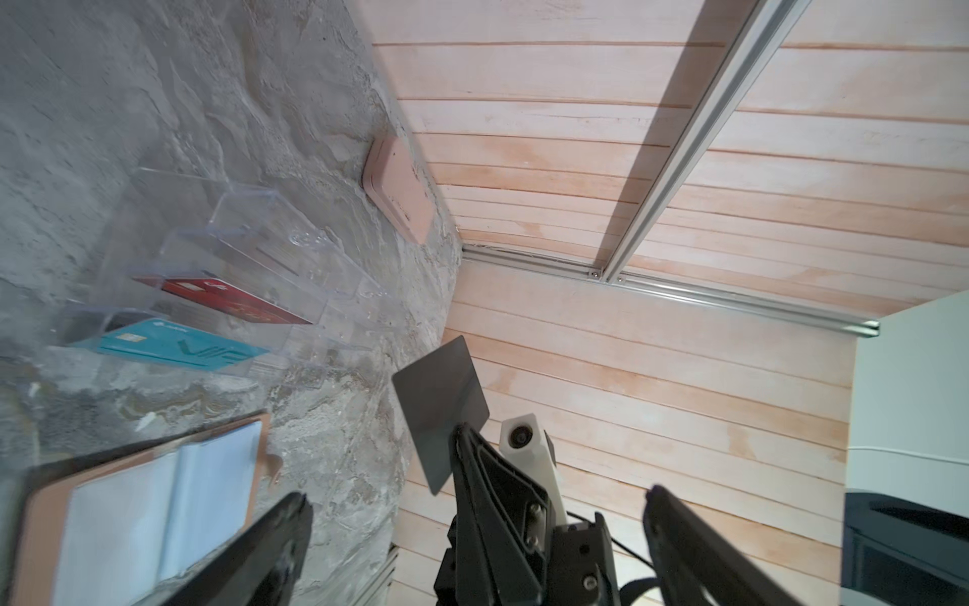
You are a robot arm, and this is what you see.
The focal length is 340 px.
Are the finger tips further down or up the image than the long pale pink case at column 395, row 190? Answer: down
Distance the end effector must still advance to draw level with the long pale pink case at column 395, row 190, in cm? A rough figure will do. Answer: 38 centimetres
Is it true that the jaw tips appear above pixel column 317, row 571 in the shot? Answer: yes
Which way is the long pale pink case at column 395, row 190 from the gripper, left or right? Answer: left
